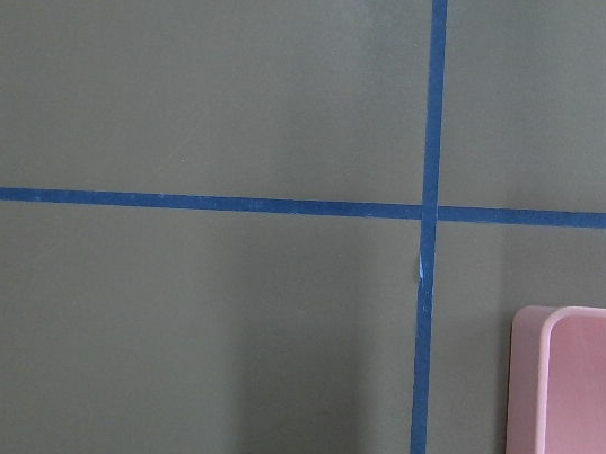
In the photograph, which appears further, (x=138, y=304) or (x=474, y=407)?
(x=138, y=304)

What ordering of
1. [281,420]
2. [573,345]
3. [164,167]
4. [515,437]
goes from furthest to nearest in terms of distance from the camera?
[164,167], [281,420], [573,345], [515,437]

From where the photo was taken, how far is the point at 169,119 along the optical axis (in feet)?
1.265

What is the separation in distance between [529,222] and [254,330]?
0.201 m

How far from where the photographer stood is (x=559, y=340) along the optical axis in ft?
1.085

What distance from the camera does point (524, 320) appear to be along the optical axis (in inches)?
11.77

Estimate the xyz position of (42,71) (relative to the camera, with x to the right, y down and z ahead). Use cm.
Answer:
(-19.9, -11.9, 40.5)

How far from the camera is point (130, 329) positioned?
38.3 cm

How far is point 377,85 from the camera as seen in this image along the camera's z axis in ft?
1.183

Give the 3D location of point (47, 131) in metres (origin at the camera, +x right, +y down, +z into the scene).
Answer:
(-0.193, -0.073, 0.402)

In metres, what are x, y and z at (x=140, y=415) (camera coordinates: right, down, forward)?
(-0.115, 0.134, 0.378)

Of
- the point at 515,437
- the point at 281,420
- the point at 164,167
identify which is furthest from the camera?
the point at 164,167

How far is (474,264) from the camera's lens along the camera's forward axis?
0.344m

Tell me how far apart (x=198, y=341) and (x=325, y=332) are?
91mm

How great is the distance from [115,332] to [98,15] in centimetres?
23.9

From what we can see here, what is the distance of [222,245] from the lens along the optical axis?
37.5 centimetres

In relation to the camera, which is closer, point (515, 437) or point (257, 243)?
point (515, 437)

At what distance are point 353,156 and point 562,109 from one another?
5.58 inches

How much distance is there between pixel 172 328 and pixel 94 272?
7.3 cm

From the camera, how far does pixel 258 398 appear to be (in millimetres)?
365

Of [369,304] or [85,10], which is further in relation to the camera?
[85,10]

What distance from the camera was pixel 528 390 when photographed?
0.267 metres

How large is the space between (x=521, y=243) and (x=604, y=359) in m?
0.088
